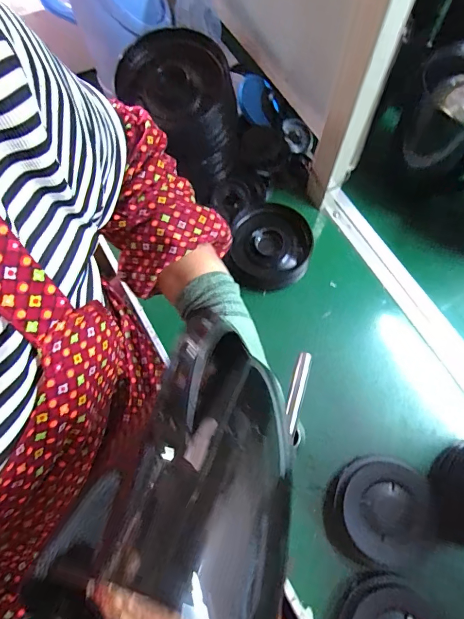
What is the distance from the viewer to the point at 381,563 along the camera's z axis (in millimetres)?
447

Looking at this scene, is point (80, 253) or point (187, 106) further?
point (187, 106)

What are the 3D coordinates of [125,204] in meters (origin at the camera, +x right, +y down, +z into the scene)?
(-0.105, -0.103, 0.381)

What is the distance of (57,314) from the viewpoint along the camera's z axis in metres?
0.25

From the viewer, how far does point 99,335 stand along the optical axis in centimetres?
30.0

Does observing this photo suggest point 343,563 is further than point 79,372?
Yes

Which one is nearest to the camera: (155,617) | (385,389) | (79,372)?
(155,617)

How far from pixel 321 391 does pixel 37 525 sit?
0.36m

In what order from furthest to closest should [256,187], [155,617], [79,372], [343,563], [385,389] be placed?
[256,187]
[385,389]
[343,563]
[79,372]
[155,617]

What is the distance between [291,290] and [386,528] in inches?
12.87

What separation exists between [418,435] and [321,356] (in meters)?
0.16

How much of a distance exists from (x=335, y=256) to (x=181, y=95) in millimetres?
309

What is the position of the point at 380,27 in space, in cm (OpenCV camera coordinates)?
(14.7, -27.8, 38.3)

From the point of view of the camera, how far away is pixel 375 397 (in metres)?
0.52

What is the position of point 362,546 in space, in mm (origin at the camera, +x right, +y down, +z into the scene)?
(153, 279, 457)

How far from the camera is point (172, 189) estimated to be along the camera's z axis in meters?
0.39

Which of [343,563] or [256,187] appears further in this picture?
[256,187]

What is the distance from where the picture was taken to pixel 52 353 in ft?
0.84

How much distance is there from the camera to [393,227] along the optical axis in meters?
0.64

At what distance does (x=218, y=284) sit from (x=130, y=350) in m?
0.14

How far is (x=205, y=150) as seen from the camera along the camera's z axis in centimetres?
53.6

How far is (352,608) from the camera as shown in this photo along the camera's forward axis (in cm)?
43.8

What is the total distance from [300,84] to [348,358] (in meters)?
0.41
